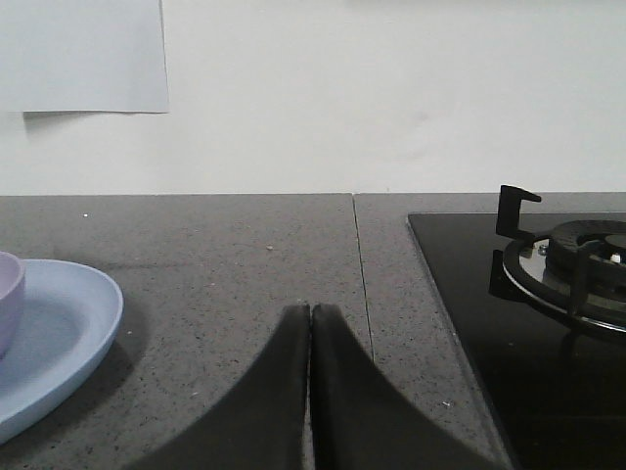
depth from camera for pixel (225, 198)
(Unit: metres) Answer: Approximately 0.671 m.
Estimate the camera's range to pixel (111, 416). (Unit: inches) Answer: That's 10.6 in.
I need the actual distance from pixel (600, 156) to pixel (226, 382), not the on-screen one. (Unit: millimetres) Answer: Estimated: 588 mm.
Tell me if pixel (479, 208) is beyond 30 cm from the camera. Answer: Yes
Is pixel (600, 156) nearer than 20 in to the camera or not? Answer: No
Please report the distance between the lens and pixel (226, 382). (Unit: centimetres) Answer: I'd say 29.4 cm.
